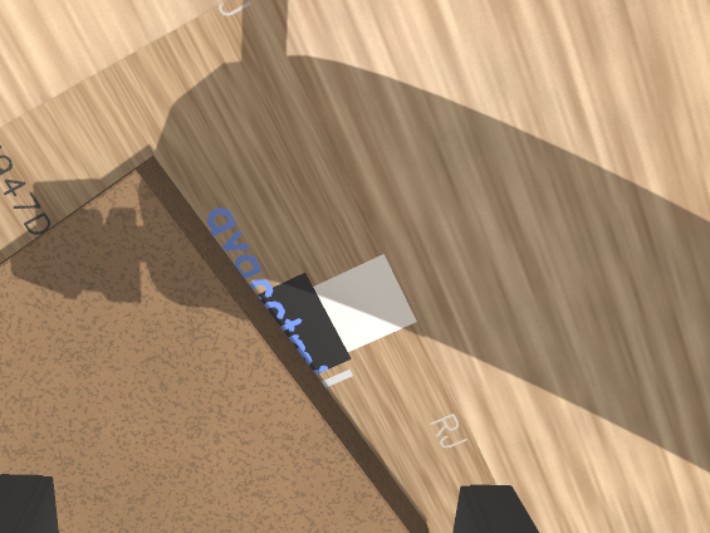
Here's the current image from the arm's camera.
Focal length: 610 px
Quick one: lateral offset from the jaws to the box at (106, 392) (inches)?
2.2 to the left
Is the spot at (152, 326) less than 3 inches from where the fingers end? True or false?
False
What is the Euclidean distance from the gripper fingertips to the spot at (549, 318) (inches)? Number only.
6.5
